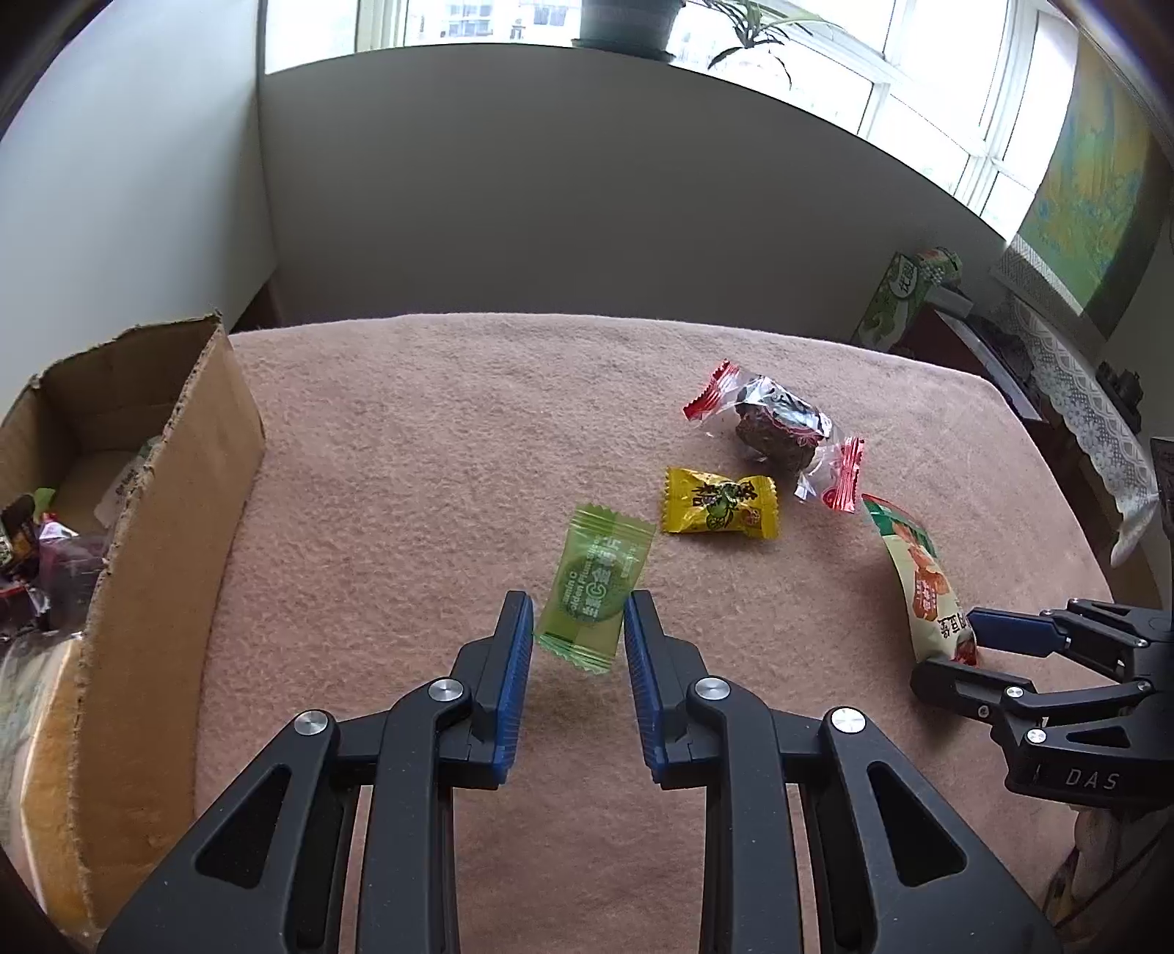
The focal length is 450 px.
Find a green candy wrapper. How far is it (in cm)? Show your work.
Location: (596, 588)
Endpoints: (568, 662), (617, 512)
Size in the image = sqrt((617 - 568)^2 + (662 - 512)^2) = 158 px
Actual size ≈ 4.5 cm
Depth = focal length * actual size / size in the image = 450 * 4.5 / 158 = 12.8 cm
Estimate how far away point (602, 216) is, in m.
0.583
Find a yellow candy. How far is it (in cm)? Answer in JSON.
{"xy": [720, 505], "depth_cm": 17.0}
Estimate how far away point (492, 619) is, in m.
0.139
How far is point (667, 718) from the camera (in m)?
0.072
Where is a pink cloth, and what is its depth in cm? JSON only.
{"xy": [441, 441], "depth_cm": 18.0}
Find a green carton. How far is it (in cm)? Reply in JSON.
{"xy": [899, 298], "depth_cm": 67.9}
